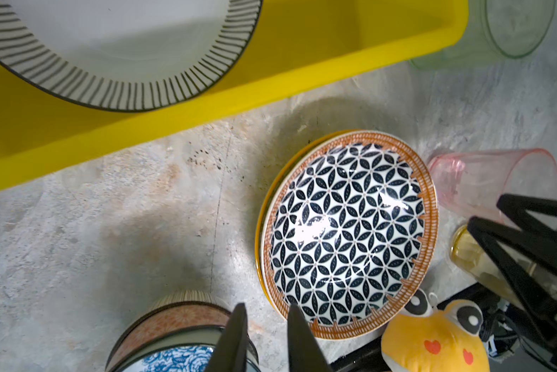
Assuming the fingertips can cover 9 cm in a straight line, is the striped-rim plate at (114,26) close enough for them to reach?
No.
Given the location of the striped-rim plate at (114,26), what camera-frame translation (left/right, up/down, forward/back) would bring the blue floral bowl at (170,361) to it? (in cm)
left 5.3 / up 21.5 / forward 2.8
